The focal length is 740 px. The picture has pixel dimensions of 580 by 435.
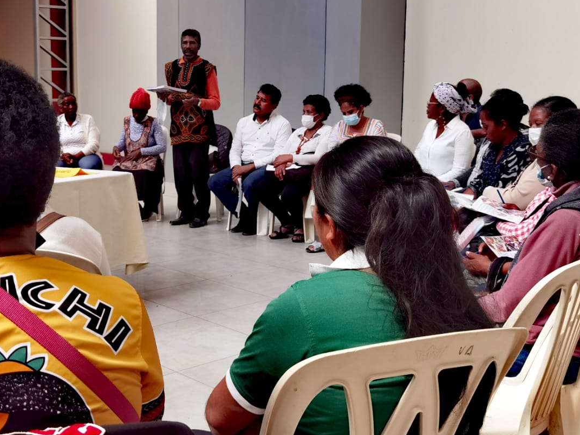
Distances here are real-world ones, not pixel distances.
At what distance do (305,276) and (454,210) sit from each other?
3271 millimetres

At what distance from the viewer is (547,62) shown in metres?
6.01

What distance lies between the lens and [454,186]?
14.9ft

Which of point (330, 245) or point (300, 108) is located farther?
point (300, 108)

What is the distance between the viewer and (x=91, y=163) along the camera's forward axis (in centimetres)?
651

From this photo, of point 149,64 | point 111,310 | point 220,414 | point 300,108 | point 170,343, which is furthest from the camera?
point 149,64

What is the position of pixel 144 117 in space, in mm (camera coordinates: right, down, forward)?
(-1271, -878, 6413)

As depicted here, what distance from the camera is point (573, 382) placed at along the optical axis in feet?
6.39

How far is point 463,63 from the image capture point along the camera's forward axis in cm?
654

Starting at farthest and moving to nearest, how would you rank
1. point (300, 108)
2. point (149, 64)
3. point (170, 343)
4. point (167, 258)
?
point (149, 64)
point (300, 108)
point (167, 258)
point (170, 343)

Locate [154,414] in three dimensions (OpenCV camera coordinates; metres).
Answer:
(-0.20, 0.29, 1.10)

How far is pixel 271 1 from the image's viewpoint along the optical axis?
24.5 feet

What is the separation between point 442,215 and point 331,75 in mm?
5962

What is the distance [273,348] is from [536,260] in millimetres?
1053

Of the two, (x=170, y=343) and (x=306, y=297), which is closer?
(x=306, y=297)

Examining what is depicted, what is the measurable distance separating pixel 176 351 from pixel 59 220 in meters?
1.17

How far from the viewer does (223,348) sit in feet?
10.5

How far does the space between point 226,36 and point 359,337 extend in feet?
23.4

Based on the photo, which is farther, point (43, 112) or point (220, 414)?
point (220, 414)

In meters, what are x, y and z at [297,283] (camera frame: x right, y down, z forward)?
(0.01, 0.10, 1.13)

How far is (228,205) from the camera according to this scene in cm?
612

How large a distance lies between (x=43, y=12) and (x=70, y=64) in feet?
2.59

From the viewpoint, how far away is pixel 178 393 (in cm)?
271
